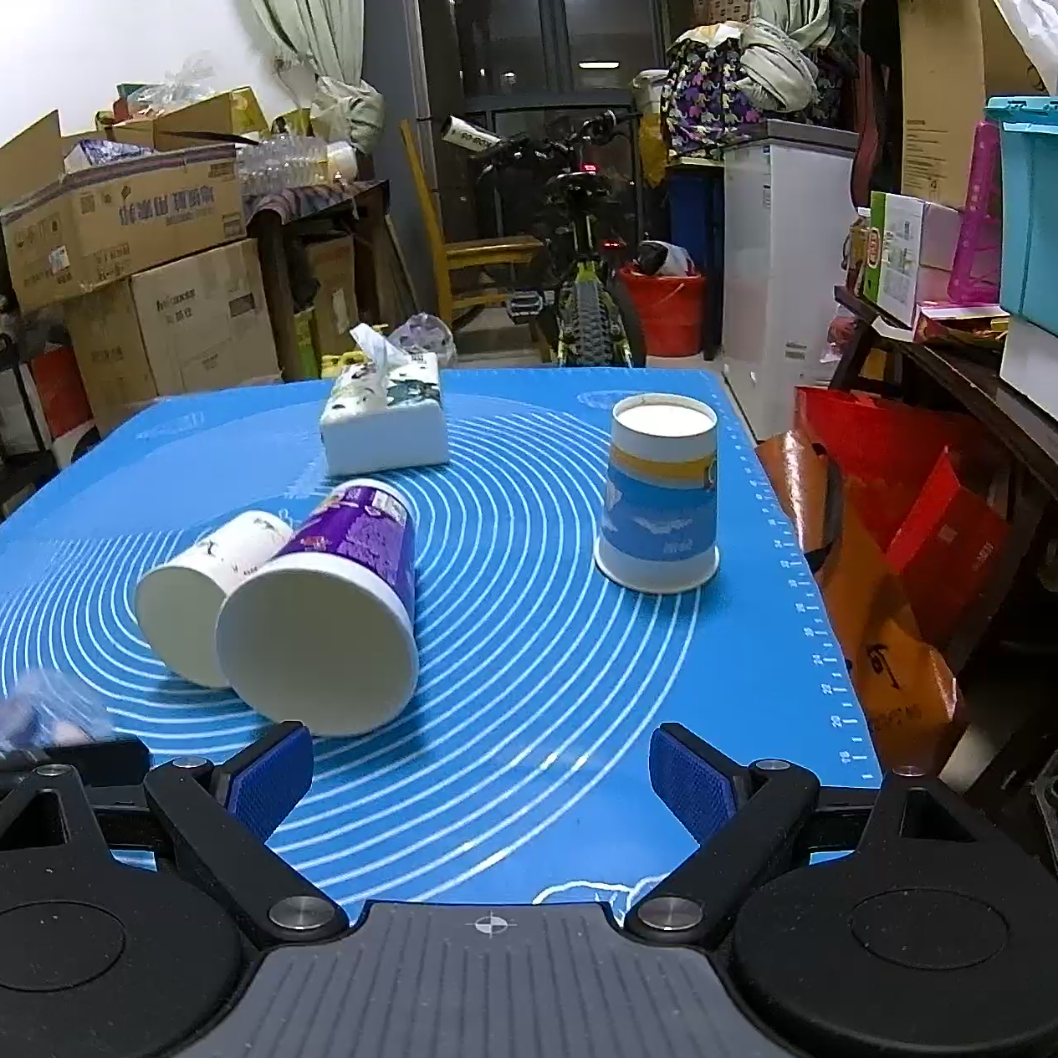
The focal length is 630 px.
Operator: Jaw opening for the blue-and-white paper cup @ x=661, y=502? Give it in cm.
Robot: 6 cm
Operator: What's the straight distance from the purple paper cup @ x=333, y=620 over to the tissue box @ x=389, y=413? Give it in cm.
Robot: 24 cm
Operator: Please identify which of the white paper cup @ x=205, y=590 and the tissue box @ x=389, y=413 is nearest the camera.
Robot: the white paper cup
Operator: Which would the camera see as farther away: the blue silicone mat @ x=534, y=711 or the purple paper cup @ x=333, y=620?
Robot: the blue silicone mat
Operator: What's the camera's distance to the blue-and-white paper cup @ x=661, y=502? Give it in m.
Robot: 0.29 m
